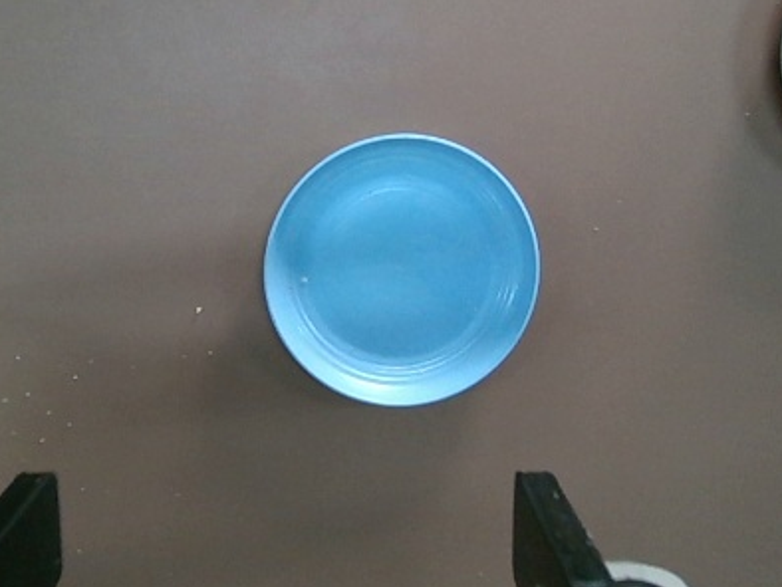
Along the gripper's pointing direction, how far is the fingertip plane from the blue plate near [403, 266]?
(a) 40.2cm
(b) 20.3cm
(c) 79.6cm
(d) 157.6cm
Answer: a
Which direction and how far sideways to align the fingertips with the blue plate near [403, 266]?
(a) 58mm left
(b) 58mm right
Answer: b
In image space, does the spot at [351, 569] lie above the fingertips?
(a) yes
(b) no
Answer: b
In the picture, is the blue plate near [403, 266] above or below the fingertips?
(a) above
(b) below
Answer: a
